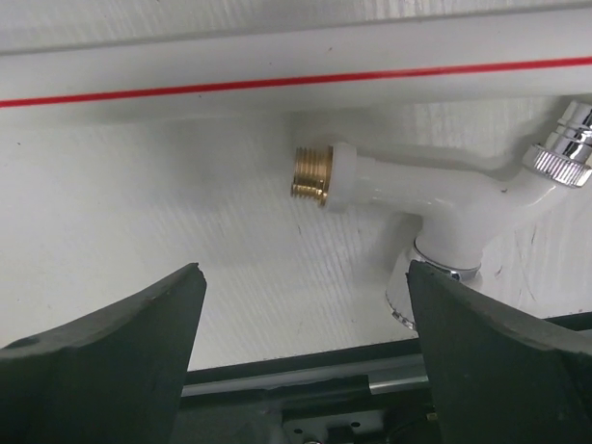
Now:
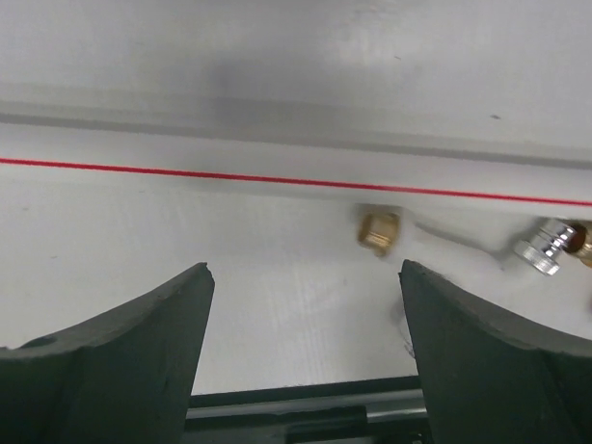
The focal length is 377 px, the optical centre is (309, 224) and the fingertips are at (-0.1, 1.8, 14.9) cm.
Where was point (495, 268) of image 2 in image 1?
[495, 192]
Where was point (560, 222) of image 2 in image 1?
[587, 104]
